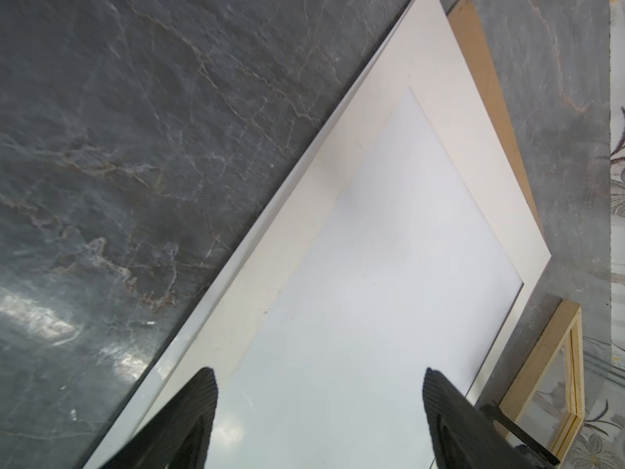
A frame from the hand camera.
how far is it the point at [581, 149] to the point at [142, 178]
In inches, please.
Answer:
That's roughly 17.6 inches.
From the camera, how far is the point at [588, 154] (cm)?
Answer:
Roughly 31.9 centimetres.
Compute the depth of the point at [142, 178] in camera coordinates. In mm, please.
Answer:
It's about 105 millimetres away.
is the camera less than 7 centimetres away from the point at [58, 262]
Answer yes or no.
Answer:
no
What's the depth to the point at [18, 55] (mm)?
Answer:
About 85 millimetres from the camera.
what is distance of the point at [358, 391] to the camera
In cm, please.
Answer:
Its depth is about 18.4 centimetres.
